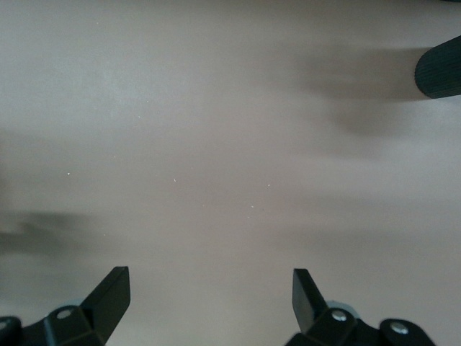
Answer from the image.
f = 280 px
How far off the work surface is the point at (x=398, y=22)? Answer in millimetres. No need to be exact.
It's 0 mm up.
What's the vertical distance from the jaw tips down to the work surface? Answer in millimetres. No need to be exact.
I'd estimate 405 mm.
